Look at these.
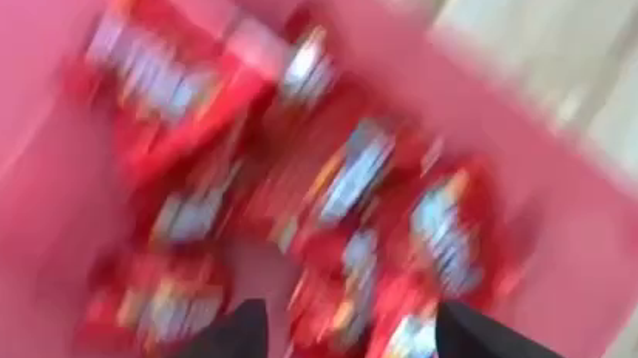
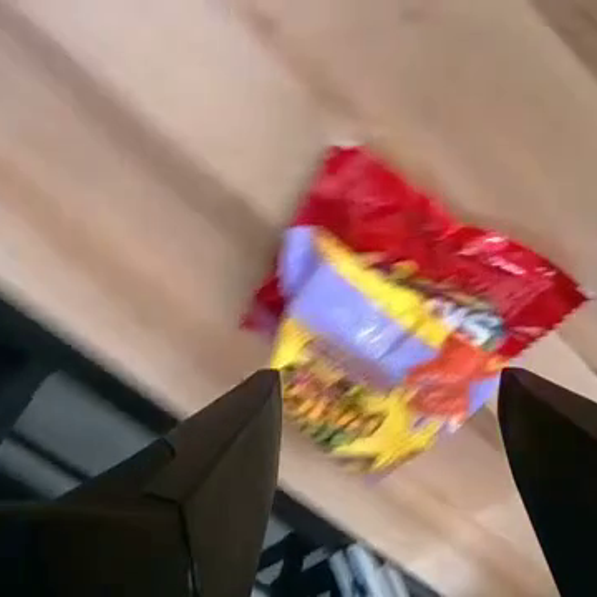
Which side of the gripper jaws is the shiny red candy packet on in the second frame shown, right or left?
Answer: right
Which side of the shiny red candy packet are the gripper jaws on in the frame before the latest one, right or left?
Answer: right
